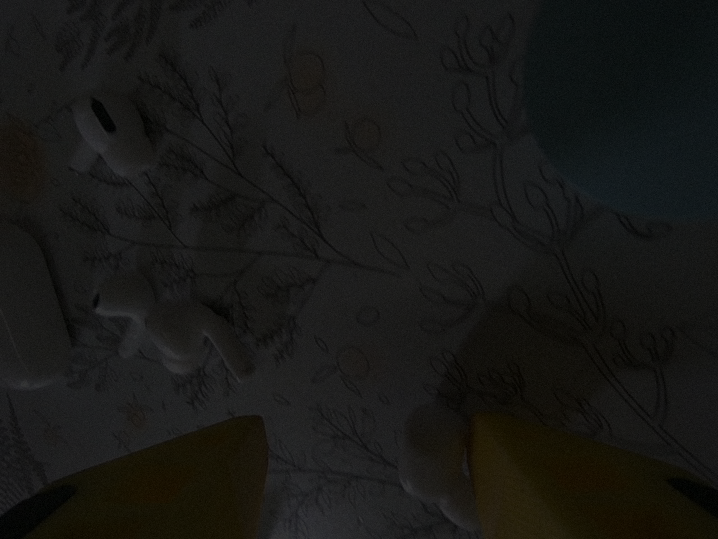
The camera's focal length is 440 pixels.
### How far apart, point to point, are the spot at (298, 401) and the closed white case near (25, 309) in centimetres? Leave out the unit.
10.2

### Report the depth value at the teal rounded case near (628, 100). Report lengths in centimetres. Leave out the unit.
5.4

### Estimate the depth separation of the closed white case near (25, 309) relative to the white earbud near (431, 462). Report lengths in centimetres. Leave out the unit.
5.3

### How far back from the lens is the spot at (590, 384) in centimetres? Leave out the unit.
8.7

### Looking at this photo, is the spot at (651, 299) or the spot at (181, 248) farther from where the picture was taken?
spot at (181, 248)

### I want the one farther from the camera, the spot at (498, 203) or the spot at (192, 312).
spot at (192, 312)

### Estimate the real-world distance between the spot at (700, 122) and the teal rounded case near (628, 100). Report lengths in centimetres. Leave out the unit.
0.8

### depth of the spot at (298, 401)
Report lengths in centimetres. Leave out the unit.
12.1

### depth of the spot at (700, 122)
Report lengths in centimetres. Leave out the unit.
5.1

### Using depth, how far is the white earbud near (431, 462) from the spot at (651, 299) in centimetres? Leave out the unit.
5.4

